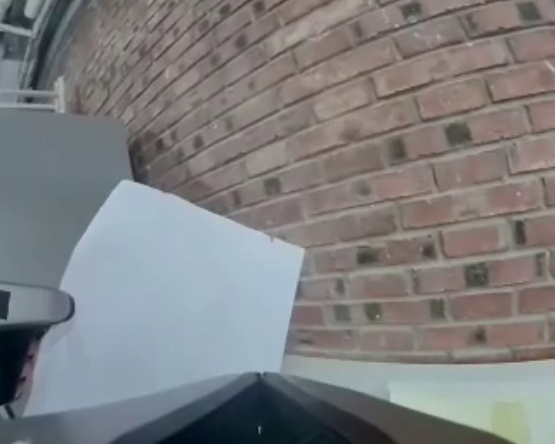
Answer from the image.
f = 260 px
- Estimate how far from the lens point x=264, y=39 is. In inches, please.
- 20.8 in
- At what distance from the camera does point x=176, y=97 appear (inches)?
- 27.1 in
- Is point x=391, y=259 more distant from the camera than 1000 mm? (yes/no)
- no
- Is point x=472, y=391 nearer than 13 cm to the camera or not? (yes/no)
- no
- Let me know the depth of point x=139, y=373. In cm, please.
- 15.4 cm
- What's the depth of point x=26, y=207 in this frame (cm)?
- 45.4 cm
